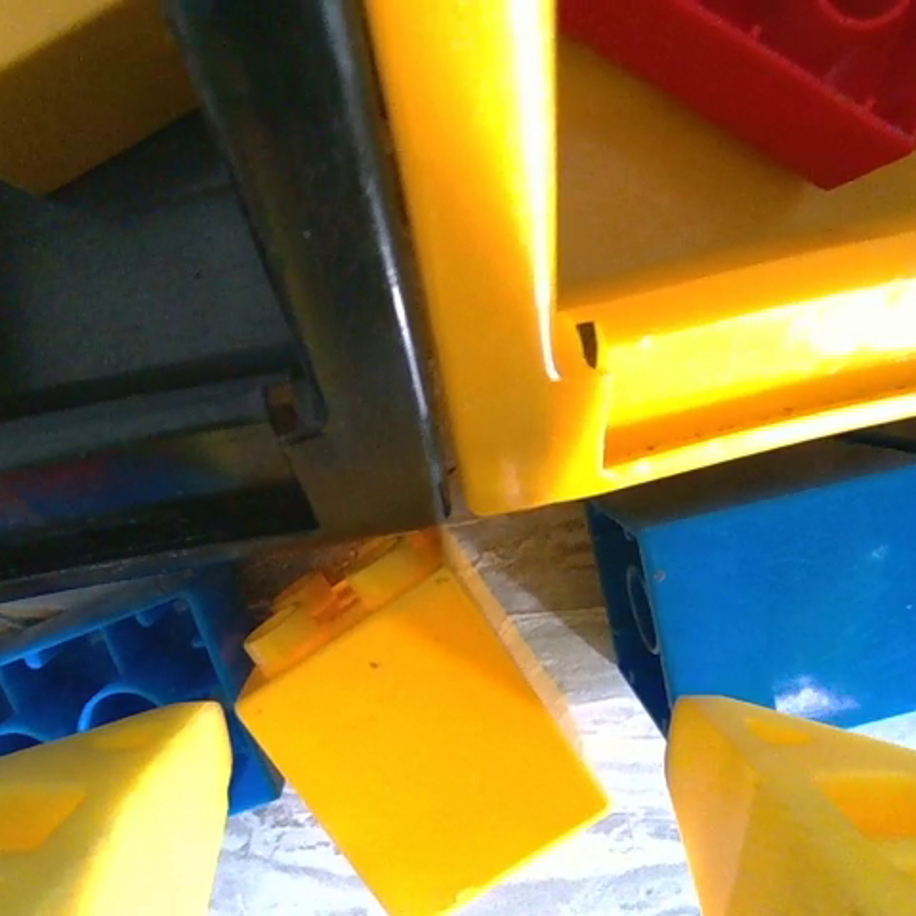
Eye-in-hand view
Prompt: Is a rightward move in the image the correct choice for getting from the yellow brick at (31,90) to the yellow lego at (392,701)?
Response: yes

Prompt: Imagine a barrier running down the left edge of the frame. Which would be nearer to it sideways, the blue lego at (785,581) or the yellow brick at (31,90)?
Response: the yellow brick

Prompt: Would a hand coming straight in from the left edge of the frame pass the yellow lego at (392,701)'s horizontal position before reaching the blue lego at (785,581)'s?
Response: yes

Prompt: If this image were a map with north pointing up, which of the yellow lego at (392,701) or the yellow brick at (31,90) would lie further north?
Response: the yellow brick

